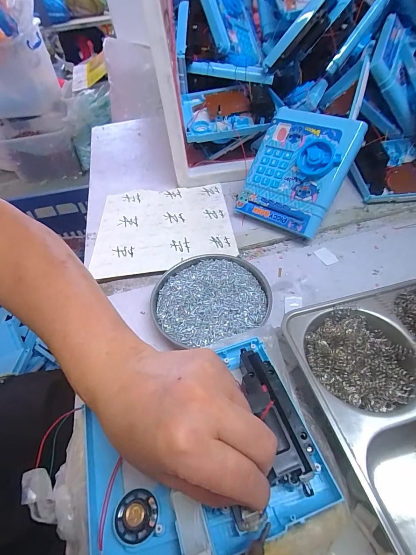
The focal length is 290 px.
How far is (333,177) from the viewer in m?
0.384

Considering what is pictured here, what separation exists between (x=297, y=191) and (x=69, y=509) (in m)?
0.412

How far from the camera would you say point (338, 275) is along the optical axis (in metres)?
0.373

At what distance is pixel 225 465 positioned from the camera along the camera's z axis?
0.492 feet

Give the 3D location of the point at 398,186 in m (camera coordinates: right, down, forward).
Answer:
(0.303, -0.145, 0.459)

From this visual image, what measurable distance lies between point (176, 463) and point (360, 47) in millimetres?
714

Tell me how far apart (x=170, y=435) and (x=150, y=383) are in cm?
3.7

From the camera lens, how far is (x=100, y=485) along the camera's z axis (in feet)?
0.678

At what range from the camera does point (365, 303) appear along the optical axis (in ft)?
0.957

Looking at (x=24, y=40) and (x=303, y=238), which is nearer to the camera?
(x=303, y=238)

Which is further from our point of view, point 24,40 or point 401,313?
point 24,40

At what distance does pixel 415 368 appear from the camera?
0.248 meters

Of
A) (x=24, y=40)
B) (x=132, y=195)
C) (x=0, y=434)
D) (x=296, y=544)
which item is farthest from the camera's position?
(x=24, y=40)

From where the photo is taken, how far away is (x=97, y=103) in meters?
1.891

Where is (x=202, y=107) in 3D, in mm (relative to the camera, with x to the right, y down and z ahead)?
(-11, -320, 543)

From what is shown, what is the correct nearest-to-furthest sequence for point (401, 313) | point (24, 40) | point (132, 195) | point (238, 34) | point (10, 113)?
point (401, 313) → point (132, 195) → point (238, 34) → point (24, 40) → point (10, 113)

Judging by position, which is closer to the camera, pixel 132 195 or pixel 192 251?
pixel 192 251

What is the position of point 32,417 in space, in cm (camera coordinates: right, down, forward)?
(-22.4, 17.9, 36.8)

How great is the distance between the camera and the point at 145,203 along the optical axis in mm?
515

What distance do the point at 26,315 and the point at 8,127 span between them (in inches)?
93.58

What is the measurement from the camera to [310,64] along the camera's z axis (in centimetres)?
54.5

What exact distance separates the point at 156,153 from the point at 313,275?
47.7cm

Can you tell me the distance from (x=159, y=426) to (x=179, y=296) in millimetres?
197
